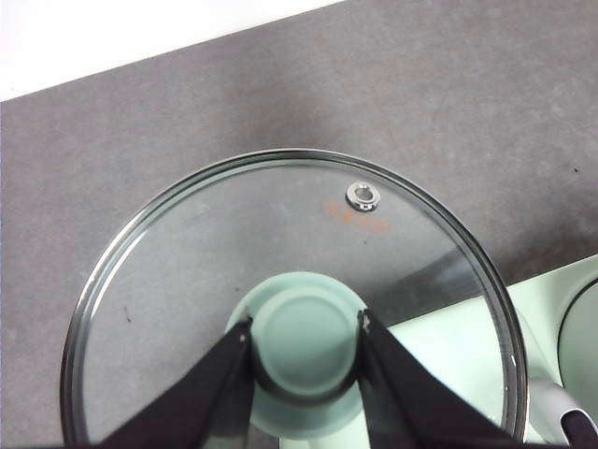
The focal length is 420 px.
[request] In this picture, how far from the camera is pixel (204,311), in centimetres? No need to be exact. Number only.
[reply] 38
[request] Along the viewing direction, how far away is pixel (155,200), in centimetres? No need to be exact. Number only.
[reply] 16
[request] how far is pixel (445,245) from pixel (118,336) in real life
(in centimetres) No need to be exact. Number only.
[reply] 31
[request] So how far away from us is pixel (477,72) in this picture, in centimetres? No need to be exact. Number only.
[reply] 47
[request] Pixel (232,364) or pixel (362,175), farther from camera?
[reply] pixel (362,175)
